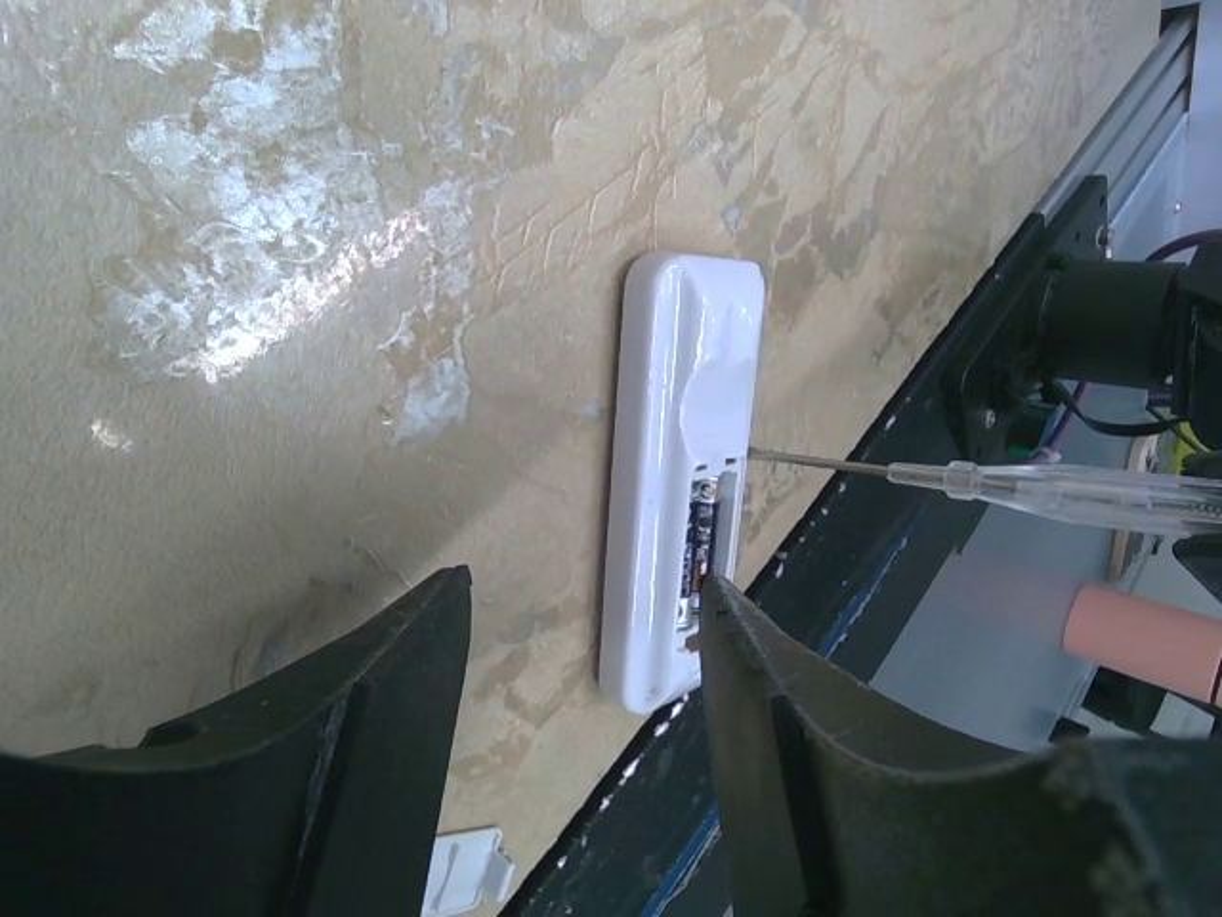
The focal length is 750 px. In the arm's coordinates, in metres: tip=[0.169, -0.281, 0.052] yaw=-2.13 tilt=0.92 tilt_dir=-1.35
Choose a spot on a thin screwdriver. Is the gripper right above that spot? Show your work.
Thin screwdriver: pixel (1138, 501)
Going straight down, the gripper lands at: (465, 533)
Error right in the picture ≈ 0.100 m
Error up in the picture ≈ 0.014 m
Picture right, in the arm's axes = (cos(yaw), sin(yaw)) = (cos(-2.13), sin(-2.13)) = (-0.531, -0.848)
Picture up, in the arm's axes = (-sin(yaw), cos(yaw)) = (0.848, -0.531)
Move = error right × picture right + error up × picture up = 0.100 × (-0.531, -0.848) + 0.014 × (0.848, -0.531) = (-0.041, -0.092) m
Goal = tip + move = (0.169, -0.281) + (-0.041, -0.092) = (0.128, -0.373) m
Distance to move = √((-0.041)² + (-0.092)²) = 0.101 m
Lined up (within 0.02 m)? 0.101 ≥ 0.02, so no
